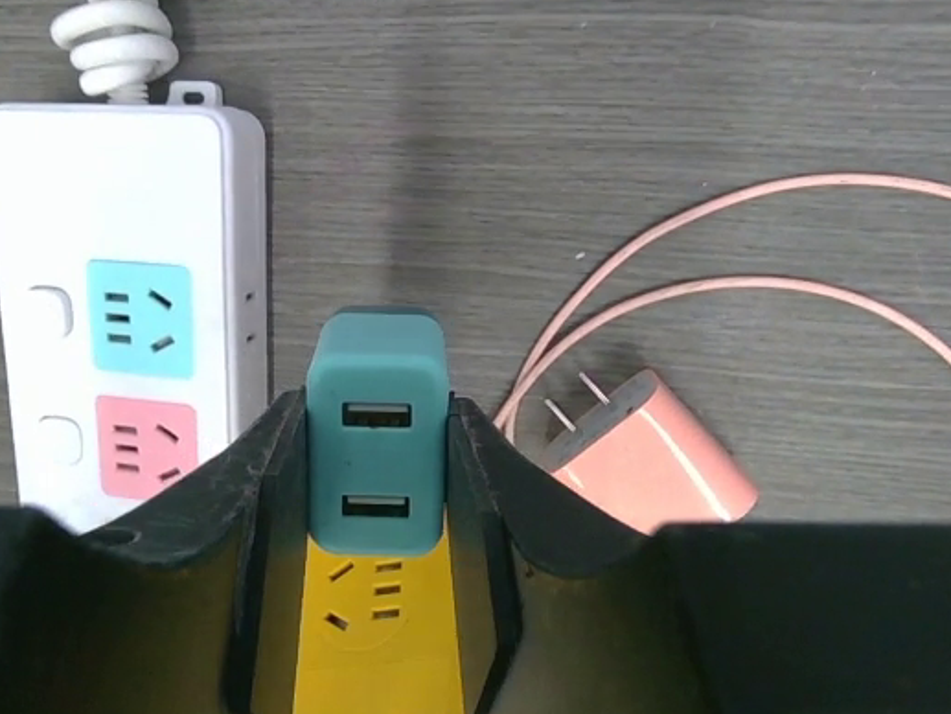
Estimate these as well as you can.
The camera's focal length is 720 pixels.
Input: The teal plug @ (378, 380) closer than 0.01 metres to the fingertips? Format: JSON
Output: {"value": false}
